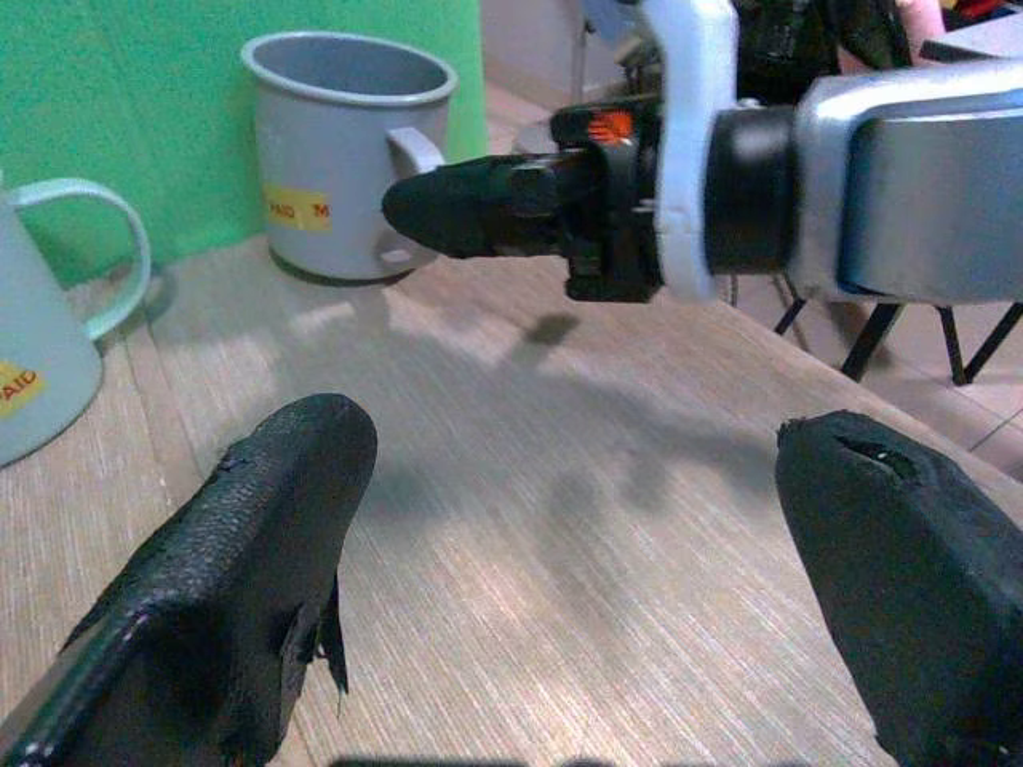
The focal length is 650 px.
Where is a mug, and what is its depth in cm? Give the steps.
Position in the image: (51, 368)
Edge pixels: (75, 179), (75, 417)
Apparent span = 417 - 179 = 238 px
Actual span ≈ 8.3 cm
Distance from the camera = focal length × actual span / apparent span = 650 × 8.3 / 238 = 22.7 cm
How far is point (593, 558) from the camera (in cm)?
19.6
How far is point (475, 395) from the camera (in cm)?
24.7
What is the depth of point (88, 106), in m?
0.256
